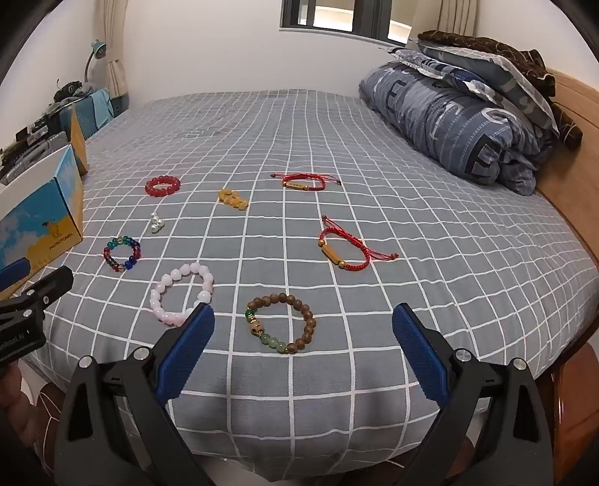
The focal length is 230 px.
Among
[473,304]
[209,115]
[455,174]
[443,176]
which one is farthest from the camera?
[209,115]

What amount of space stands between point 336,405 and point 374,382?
0.04 metres

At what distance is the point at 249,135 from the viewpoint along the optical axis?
615 millimetres

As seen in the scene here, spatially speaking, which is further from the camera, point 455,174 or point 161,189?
point 455,174

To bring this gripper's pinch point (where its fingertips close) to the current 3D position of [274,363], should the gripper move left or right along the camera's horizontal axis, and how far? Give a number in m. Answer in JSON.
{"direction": "left", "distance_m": 0.025}

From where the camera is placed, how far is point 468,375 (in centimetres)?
5.2

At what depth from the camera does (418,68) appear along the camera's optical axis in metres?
0.59

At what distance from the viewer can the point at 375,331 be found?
0.19 meters

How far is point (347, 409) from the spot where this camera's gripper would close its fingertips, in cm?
9.5

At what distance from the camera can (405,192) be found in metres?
0.39

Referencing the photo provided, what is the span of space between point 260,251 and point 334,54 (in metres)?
1.21

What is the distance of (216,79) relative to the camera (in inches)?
37.32

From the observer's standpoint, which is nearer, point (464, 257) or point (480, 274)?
point (480, 274)

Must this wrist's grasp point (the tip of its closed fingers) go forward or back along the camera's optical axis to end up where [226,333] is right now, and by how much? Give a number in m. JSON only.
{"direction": "forward", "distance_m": 0.045}

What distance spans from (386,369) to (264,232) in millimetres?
204

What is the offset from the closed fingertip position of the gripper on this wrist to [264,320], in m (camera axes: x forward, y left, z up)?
(0.061, 0.036, -0.030)

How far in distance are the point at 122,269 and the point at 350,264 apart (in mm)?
272

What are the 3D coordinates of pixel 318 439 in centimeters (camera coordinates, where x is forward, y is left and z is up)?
(12.2, -1.0, -14.1)

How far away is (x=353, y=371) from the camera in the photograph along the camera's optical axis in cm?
16.1

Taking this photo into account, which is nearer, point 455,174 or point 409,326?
point 409,326

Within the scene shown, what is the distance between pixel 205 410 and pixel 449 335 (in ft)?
0.75

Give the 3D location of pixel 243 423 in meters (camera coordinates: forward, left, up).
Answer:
(0.125, 0.045, -0.130)

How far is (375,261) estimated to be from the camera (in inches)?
10.25

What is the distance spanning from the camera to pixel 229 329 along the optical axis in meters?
0.18

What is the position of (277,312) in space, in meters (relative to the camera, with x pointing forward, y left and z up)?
(0.199, 0.025, -0.061)

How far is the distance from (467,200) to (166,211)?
556 millimetres

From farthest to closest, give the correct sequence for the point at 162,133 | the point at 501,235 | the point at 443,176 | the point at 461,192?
1. the point at 162,133
2. the point at 443,176
3. the point at 461,192
4. the point at 501,235
